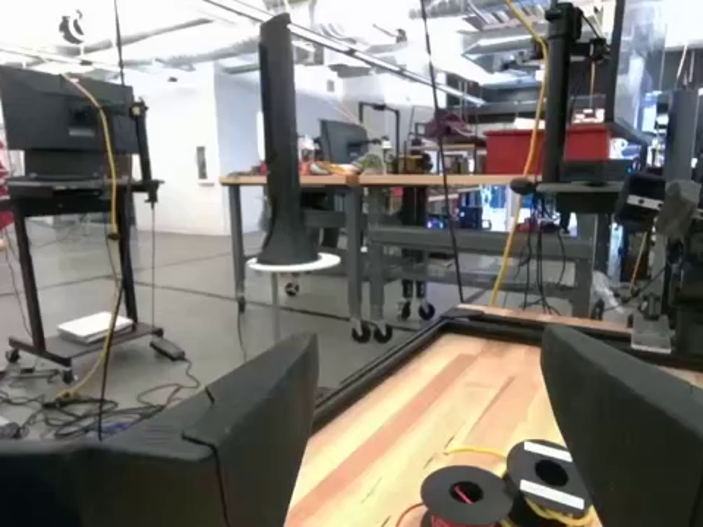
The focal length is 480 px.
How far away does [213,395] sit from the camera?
2.81 inches

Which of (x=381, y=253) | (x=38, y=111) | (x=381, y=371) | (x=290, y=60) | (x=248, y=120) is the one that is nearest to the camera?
(x=381, y=371)

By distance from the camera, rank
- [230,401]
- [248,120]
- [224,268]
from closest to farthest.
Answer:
[230,401] < [224,268] < [248,120]

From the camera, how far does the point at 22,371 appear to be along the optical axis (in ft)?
8.272

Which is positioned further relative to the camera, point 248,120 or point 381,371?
point 248,120

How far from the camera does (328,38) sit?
17.031 ft

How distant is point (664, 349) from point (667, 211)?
0.827 feet

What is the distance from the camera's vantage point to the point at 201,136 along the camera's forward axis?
5838 mm

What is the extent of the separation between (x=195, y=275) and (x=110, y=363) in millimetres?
1777

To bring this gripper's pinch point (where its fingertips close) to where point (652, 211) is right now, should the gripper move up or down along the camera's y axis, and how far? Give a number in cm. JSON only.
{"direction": "up", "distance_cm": 8.0}

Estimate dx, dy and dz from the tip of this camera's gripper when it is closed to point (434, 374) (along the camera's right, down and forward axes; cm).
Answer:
(9.4, 12.9, 52.3)

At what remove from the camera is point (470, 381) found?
606 millimetres

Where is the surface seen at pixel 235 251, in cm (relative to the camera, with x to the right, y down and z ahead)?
(-83.5, -9.0, 351.6)

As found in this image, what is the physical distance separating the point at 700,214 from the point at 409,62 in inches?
213.27

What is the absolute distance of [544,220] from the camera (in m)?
1.105

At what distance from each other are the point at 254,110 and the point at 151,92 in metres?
1.207

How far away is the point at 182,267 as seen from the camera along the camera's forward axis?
4.679 metres

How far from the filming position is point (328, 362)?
2544mm

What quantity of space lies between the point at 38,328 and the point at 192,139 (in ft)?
12.532

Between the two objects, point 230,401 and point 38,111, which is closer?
point 230,401

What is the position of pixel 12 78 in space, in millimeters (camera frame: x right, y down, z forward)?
(-1465, -804, 2164)

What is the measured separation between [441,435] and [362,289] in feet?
8.082

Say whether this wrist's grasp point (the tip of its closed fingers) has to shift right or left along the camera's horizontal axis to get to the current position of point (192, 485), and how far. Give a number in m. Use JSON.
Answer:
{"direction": "left", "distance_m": 0.037}

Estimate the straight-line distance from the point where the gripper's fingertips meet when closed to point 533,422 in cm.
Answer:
45.9

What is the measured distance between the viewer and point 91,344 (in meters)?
2.551

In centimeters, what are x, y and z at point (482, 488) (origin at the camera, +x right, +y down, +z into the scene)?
(9.9, 17.0, 34.9)
